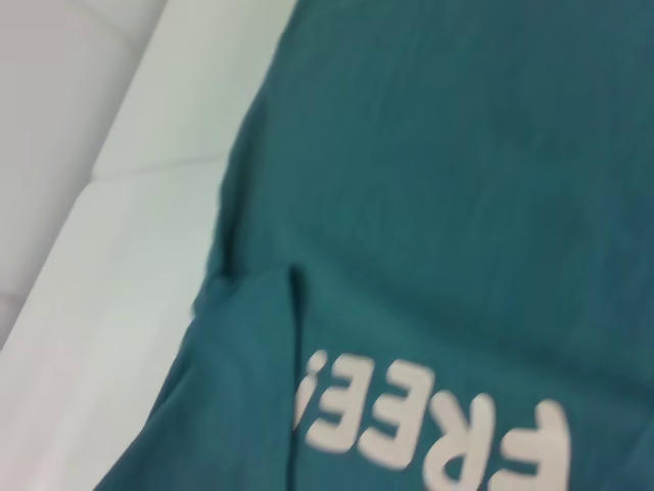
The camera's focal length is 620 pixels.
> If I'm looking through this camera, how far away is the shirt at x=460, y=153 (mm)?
about 385mm
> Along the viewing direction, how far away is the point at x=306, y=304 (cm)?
about 41.4cm
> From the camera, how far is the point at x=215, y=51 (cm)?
about 69.6cm
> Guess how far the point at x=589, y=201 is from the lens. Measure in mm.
about 314mm
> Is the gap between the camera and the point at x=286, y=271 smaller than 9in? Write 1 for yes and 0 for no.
0
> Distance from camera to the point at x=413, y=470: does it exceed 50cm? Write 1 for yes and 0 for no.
0
